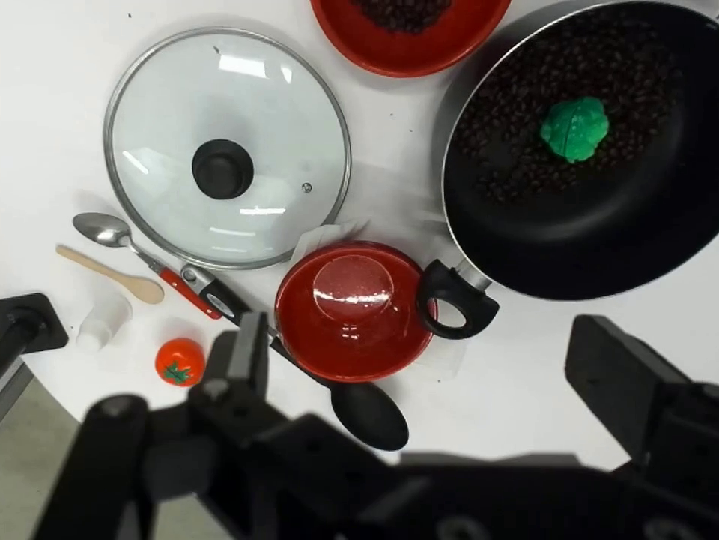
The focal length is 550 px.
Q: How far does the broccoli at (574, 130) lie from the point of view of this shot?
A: Approx. 0.492 m
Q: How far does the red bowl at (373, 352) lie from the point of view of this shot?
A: Approx. 0.611 m
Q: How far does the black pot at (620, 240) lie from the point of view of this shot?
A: Approx. 0.566 m
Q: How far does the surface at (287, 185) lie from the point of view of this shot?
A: Approx. 0.559 m
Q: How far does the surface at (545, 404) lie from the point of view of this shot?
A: Approx. 0.719 m
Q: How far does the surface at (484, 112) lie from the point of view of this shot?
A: Approx. 0.528 m
